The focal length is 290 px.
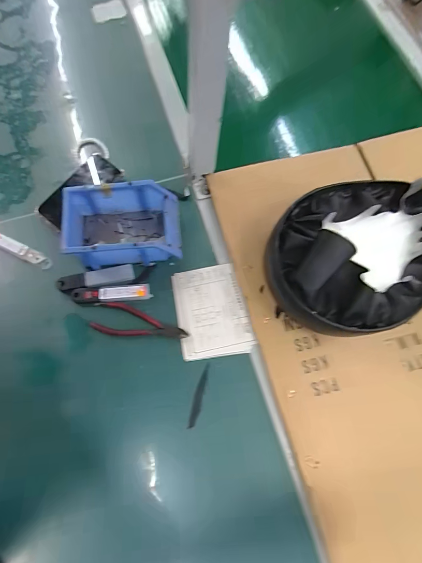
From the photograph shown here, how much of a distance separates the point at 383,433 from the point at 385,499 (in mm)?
98

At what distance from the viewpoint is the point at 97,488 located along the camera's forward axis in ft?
1.666

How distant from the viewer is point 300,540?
0.452 metres

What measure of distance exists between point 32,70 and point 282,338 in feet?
2.587

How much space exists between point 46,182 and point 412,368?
71.3cm

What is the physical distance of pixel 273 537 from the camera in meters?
0.462

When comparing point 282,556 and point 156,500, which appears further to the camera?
point 156,500

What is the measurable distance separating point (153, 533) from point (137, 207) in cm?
58.3

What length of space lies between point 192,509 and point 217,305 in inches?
15.27

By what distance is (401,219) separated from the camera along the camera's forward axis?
0.500m

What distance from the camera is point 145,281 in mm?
486

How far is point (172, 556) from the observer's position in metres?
0.448

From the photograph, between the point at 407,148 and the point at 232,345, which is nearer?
the point at 232,345

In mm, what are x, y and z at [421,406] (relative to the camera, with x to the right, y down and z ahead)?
(349, 216, 519)

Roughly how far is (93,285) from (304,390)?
370 mm

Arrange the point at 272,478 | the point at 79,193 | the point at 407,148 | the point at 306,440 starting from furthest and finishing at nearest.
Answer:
the point at 407,148, the point at 272,478, the point at 79,193, the point at 306,440

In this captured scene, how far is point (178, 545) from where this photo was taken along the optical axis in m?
0.462

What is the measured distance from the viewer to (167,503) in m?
0.511

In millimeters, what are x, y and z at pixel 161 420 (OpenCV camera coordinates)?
(-109, 304, 594)

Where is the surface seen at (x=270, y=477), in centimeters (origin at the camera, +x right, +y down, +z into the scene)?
(10.8, 37.1, 52.9)

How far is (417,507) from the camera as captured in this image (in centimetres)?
45.1

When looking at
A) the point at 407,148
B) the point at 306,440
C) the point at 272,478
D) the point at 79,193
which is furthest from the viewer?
the point at 407,148

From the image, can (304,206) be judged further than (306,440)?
Yes
